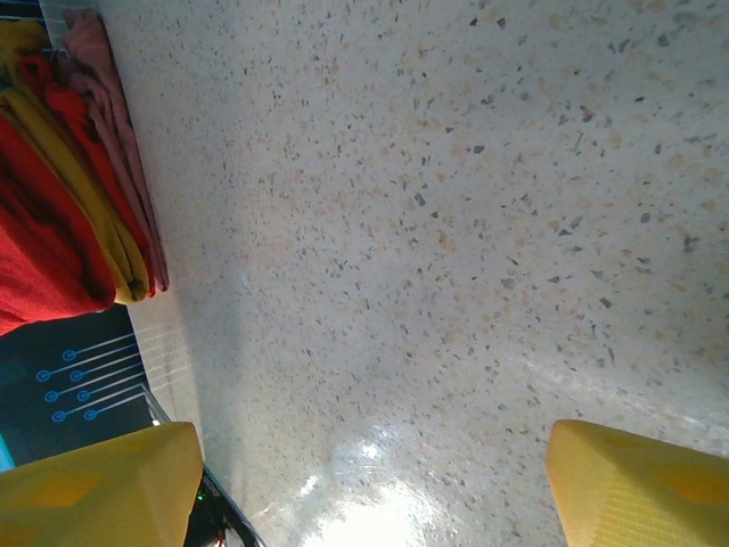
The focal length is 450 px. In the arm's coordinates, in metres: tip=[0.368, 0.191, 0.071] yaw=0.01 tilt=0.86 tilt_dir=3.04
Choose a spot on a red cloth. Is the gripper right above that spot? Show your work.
Red cloth: at (66, 105)
Going straight down, the gripper lands at: (529, 346)
Gap right in the image ≈ -0.375 m
Gap up in the image ≈ 0.070 m
Image right, in the arm's axes = (cos(yaw), sin(yaw)) = (cos(0.01), sin(0.01)) = (1.000, 0.010)
Image up, in the arm's axes = (-sin(yaw), cos(yaw)) = (-0.010, 1.000)
Move = gap right * image right + gap up * image up = -0.375 * (1.000, 0.010) + 0.070 * (-0.010, 1.000) = (-0.376, 0.066) m
New position = tip + move = (0.368, 0.191) + (-0.376, 0.066) = (-0.008, 0.257) m
Length of the move = sqrt((-0.376)^2 + 0.066^2) = 0.382 m
Lined up (within 0.02 m)? 0.382 >= 0.02, so no
